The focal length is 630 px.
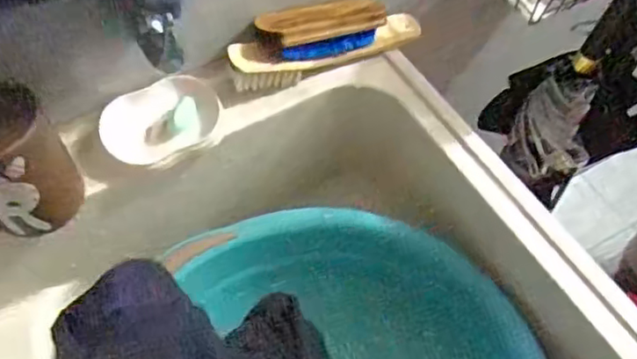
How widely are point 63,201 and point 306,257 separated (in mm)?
233

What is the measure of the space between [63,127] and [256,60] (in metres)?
0.19

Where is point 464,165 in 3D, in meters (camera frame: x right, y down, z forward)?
(0.134, -0.013, 0.581)

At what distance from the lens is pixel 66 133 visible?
0.59m

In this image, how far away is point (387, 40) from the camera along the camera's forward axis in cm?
64.9

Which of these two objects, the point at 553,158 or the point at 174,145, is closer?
the point at 174,145

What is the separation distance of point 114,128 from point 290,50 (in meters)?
0.18

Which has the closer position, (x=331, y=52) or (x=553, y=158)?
(x=331, y=52)

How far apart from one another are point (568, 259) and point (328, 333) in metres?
0.24

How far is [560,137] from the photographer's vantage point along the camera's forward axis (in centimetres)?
68.3

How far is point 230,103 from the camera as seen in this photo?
63.0 centimetres

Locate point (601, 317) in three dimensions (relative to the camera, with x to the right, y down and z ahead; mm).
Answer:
(223, 108, 498)

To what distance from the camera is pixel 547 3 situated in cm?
64.3

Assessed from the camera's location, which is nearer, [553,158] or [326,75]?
[326,75]

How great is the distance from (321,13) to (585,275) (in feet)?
1.14

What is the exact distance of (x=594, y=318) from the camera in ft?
1.64

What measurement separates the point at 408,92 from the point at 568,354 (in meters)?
0.31

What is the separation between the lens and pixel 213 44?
645 millimetres

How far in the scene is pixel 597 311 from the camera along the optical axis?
500mm

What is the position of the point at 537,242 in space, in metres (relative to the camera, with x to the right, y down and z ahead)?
(0.184, 0.053, 0.533)

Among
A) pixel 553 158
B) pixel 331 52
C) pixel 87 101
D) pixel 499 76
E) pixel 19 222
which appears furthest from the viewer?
pixel 499 76

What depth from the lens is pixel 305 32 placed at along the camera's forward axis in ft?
2.01

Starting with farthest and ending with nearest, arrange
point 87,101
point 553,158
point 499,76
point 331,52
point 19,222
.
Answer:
point 499,76
point 553,158
point 331,52
point 87,101
point 19,222
